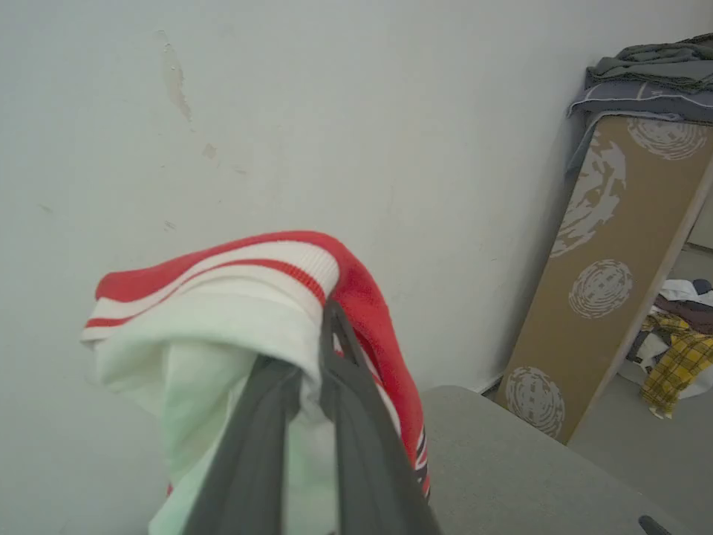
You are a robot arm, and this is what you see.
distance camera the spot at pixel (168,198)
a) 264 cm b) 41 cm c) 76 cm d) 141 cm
b) 41 cm
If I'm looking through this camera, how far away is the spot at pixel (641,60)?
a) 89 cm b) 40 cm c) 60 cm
a) 89 cm
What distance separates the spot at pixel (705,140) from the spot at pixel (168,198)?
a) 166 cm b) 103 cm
b) 103 cm
